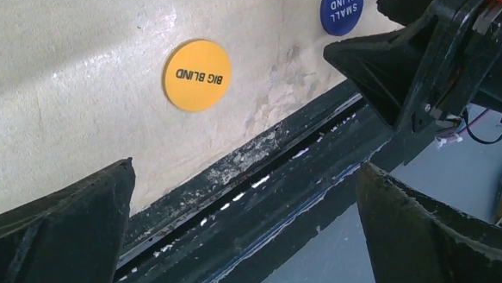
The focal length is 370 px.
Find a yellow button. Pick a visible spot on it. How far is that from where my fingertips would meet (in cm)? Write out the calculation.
Where the fingertips would meet: pixel (244, 168), depth ≈ 14.8 cm
Yellow button: pixel (196, 76), depth ≈ 23.8 cm
Forward = object depth - fingertip depth = 23.8 - 14.8 = 9.0 cm
Right of the fingertips ≈ -3.6 cm
Down from the fingertips ≈ -4.4 cm
Total distance = √(forward² + right² + down²) = √(9.0² + (-3.6)² + (-4.4)²) = 10.6 cm
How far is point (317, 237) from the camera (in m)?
0.391
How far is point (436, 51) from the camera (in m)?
0.183
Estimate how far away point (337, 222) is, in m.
0.405
